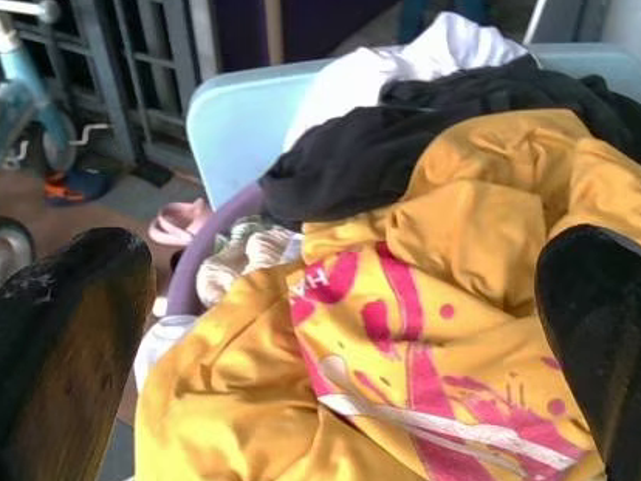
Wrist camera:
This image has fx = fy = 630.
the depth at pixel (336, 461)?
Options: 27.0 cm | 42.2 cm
27.0 cm
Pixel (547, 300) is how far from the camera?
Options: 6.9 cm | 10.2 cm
10.2 cm
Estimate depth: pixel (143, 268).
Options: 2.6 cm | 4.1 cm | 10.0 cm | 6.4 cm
10.0 cm
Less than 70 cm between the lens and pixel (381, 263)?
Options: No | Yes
Yes
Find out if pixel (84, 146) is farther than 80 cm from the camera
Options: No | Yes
Yes
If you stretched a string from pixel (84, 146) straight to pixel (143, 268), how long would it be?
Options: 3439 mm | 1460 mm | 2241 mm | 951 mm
1460 mm
